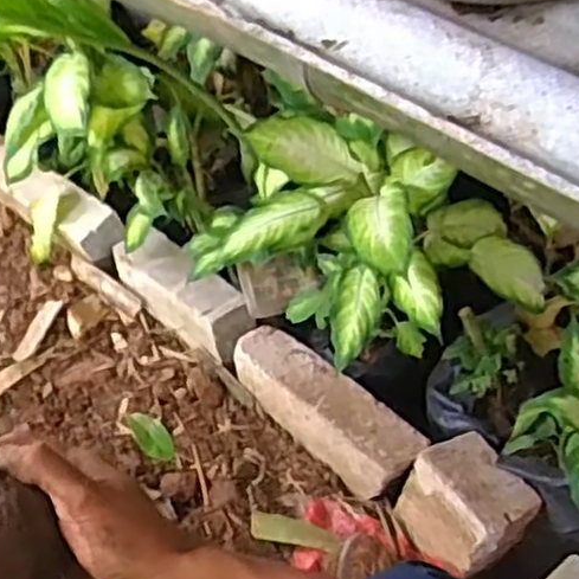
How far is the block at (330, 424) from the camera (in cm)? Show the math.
Edges: (237, 341), (404, 475)
True size ~ 29.7 cm
Apparent size = sqrt((404 - 237)**2 + (475 - 341)**2) = 214 px
Focal length ~ 830 px
Distance = focal length * true size / apparent size = 830 * 29.7 / 214 = 115.2 cm
